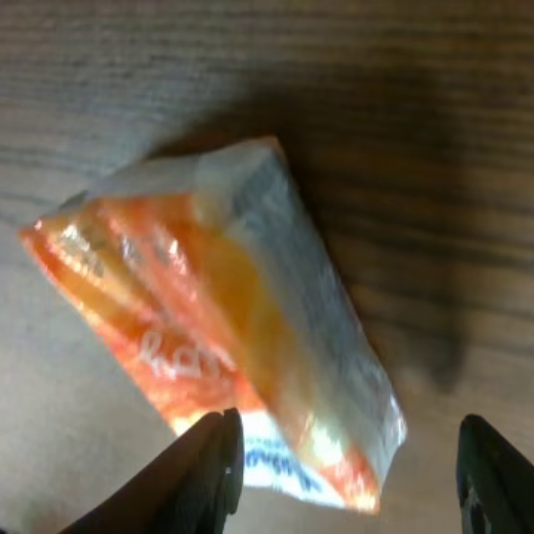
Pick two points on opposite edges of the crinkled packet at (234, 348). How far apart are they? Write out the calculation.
True size ≈ 4.7 cm
Edges: (143, 391), (346, 296)
Apparent size = √((346 - 143)² + (391 - 296)²) = 224 px
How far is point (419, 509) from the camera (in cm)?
13.3
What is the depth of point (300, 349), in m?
0.084
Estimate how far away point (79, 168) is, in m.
0.111
